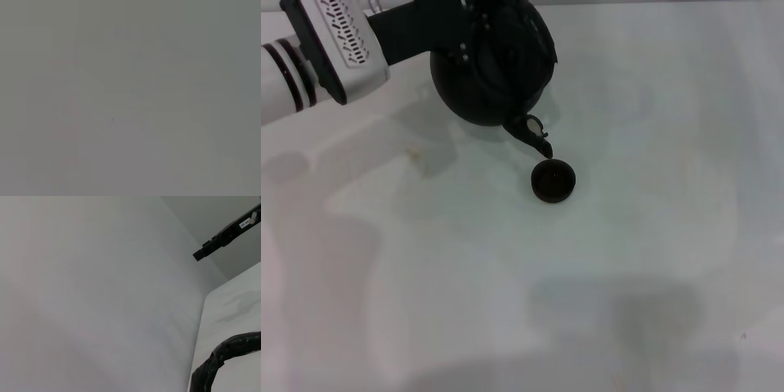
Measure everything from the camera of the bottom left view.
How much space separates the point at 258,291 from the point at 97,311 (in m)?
0.394

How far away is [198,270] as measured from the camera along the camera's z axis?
822 mm

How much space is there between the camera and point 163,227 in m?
0.782

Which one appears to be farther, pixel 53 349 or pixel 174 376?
pixel 174 376

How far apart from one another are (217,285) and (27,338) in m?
0.711

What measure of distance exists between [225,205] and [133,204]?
305 mm

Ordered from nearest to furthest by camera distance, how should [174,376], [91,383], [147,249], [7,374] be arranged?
[7,374] < [91,383] < [174,376] < [147,249]

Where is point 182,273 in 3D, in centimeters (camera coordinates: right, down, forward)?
(16.0, -6.2, 72.8)

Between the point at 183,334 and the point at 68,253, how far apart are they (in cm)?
32.6

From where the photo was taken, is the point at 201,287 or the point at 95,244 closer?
the point at 95,244

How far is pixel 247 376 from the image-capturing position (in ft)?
1.329

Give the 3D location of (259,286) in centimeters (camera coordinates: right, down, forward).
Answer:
(31.5, -2.0, 59.9)

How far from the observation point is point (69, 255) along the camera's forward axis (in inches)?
17.31

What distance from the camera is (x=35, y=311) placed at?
34.0 centimetres

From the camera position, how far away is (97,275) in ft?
1.536

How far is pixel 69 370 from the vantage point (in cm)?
33.6

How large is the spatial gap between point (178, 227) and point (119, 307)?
1.641 feet

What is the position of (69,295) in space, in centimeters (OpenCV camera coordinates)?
(-9.3, 0.1, 39.8)

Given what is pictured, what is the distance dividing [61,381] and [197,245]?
0.710 meters

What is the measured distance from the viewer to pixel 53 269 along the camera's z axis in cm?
39.9

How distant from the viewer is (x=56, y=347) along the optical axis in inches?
13.34

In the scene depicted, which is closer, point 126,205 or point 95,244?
point 95,244

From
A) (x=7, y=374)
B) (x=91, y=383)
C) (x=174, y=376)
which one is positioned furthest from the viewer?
(x=174, y=376)
